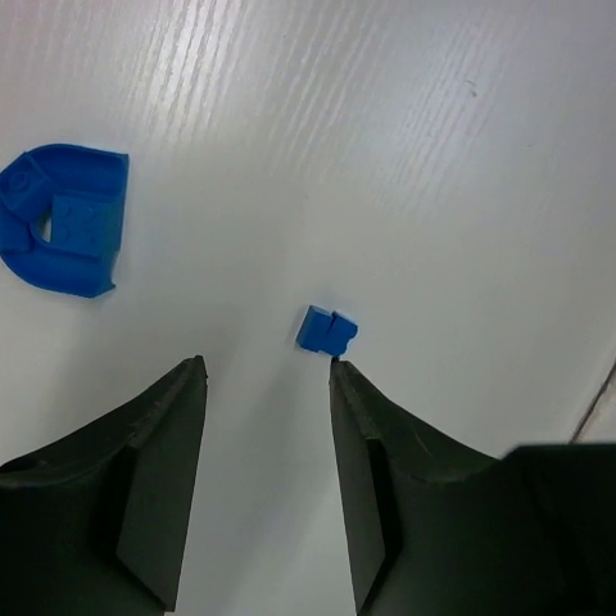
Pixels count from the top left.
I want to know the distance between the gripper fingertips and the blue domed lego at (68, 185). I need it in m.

0.090 metres

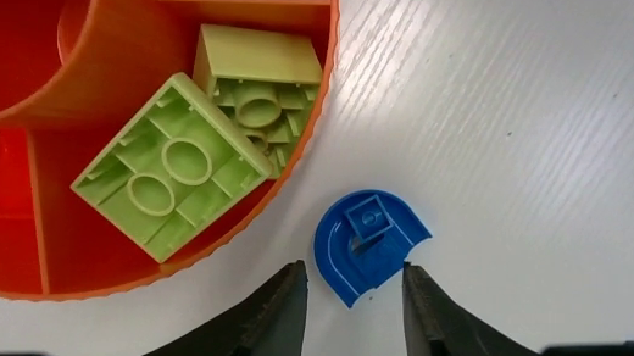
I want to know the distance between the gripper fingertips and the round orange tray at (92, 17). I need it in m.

0.094 metres

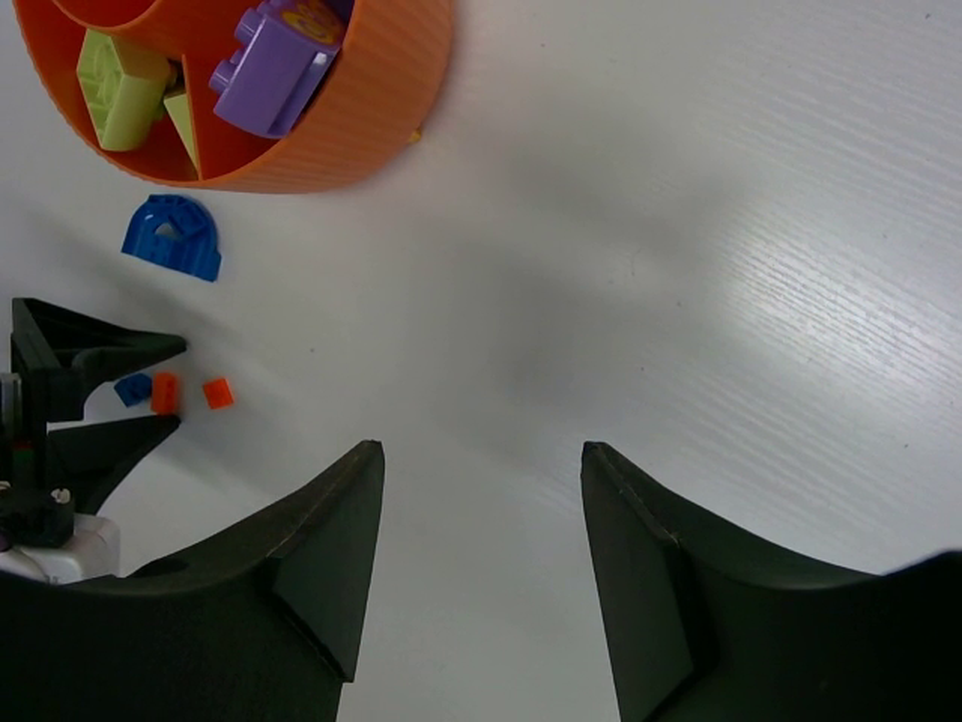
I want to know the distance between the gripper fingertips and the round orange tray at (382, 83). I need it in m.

0.138 metres

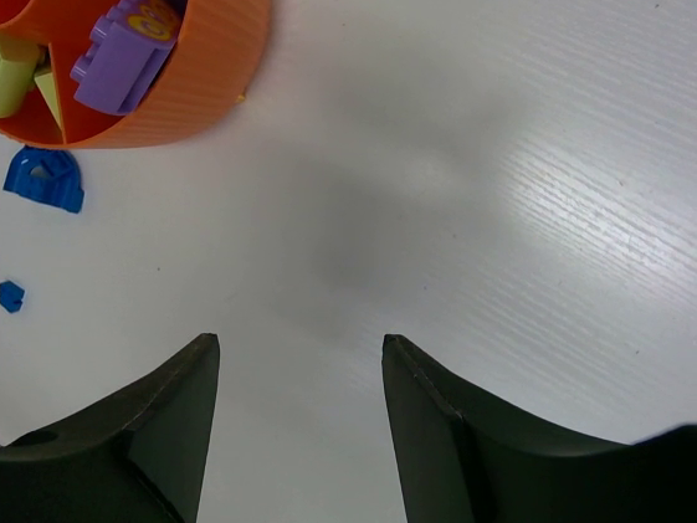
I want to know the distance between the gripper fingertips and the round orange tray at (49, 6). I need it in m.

0.155 metres

